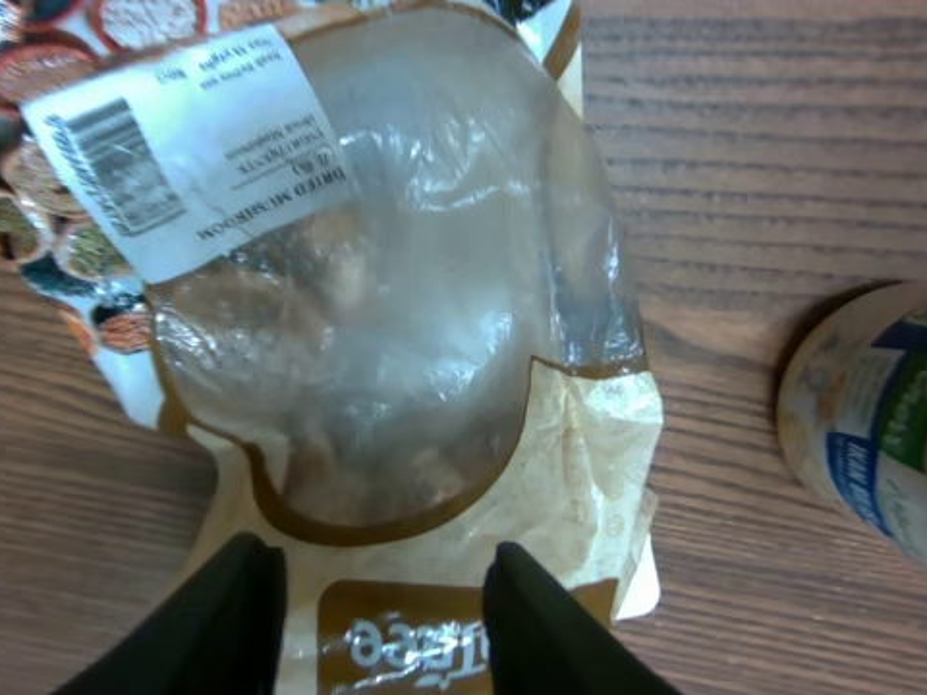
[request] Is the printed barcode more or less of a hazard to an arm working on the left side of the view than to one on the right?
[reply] more
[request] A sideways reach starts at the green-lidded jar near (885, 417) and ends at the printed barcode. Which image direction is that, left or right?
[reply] left
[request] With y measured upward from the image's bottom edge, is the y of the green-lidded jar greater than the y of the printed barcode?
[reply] no
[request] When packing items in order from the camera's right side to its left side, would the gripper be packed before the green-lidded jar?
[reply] no
